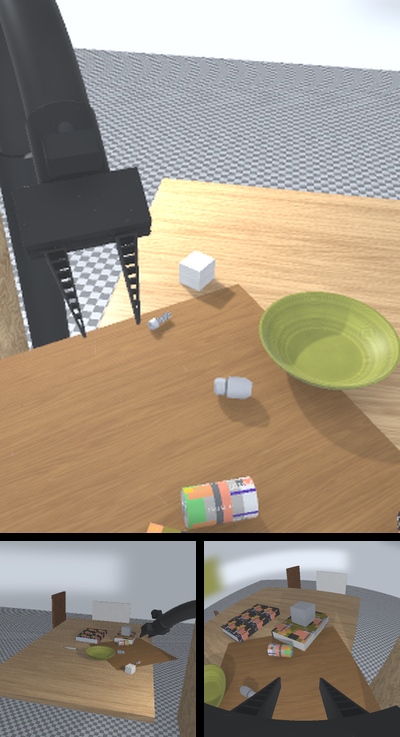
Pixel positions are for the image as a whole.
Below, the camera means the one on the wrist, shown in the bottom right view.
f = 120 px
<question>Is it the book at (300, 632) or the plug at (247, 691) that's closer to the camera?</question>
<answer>plug</answer>
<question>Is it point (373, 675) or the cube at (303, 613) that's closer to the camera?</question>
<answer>cube at (303, 613)</answer>
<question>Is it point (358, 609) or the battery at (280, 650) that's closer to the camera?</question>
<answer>battery at (280, 650)</answer>
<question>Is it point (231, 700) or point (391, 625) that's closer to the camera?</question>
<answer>point (231, 700)</answer>
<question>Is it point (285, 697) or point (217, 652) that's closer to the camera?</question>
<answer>point (285, 697)</answer>
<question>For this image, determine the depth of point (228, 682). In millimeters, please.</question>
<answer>254</answer>
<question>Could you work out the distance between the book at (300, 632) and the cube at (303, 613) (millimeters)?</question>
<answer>54</answer>
